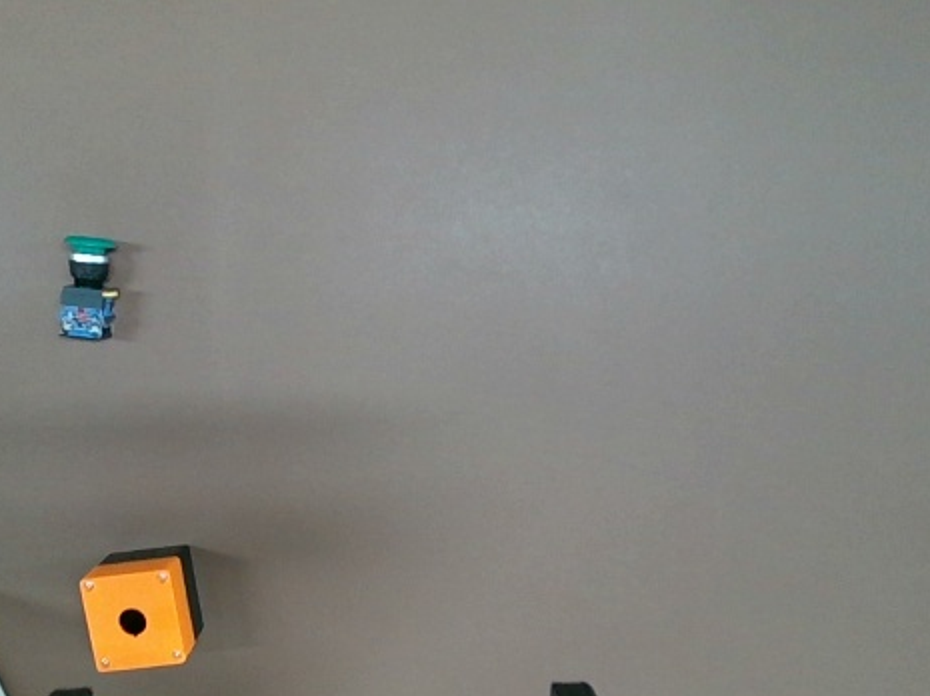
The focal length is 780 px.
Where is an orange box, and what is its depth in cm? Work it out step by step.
Location: (141, 603)
Endpoints: (135, 553), (147, 666)
Span in the image = √((147 − 135)² + (666 − 553)²) = 114 px
Actual span ≈ 9.0 cm
Distance from the camera = focal length × actual span ÷ span in the image = 780 × 9.0 ÷ 114 = 61.6 cm
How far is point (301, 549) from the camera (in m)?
0.656
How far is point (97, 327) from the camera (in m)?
0.605
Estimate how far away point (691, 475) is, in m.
0.639
